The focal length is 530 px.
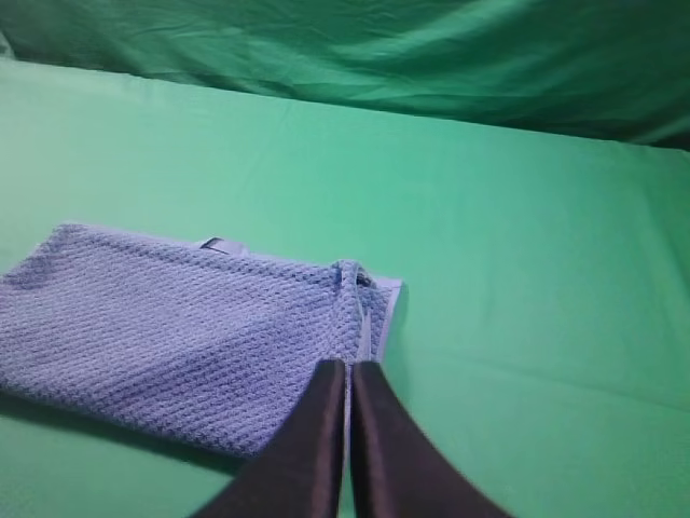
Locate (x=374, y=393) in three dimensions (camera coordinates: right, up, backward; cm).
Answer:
(0.5, -2.7, -9.9)

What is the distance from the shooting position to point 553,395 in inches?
18.05

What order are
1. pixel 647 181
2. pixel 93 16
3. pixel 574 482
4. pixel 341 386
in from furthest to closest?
1. pixel 93 16
2. pixel 647 181
3. pixel 574 482
4. pixel 341 386

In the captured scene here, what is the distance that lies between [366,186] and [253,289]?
207 millimetres

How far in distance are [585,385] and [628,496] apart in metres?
0.091

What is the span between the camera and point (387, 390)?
0.099 meters

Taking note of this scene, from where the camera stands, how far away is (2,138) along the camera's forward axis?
749 millimetres

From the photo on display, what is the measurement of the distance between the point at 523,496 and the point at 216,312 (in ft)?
0.993

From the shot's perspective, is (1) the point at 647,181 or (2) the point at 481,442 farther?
(1) the point at 647,181

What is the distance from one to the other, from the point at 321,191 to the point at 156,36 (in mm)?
382

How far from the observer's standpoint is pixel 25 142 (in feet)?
2.427

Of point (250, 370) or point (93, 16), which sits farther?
point (93, 16)

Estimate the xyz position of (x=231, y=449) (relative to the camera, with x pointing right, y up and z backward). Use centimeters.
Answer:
(-9.1, -16.3, -42.7)

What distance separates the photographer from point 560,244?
0.566m

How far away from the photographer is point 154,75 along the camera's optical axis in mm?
844

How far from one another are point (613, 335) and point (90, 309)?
19.54 inches

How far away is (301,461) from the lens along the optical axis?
0.254ft

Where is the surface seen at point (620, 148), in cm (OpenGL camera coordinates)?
(33.8, 11.9, -65.8)

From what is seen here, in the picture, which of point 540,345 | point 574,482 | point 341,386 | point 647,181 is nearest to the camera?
point 341,386

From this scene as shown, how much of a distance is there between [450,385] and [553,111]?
16.09 inches

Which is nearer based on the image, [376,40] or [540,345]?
[540,345]

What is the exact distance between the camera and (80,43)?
840 mm

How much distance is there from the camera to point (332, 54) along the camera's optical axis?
73.6cm
